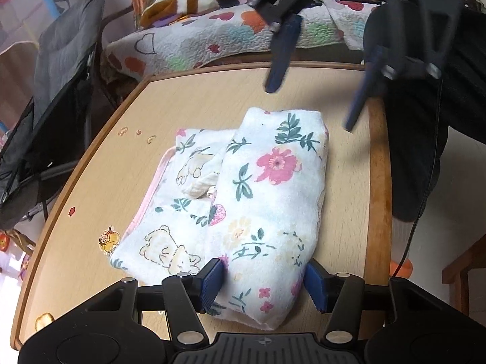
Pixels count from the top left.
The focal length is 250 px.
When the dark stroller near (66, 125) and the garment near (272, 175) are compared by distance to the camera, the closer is the garment.
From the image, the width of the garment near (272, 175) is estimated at 7.3 centimetres.
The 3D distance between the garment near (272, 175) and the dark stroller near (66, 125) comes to 68.8 centimetres.
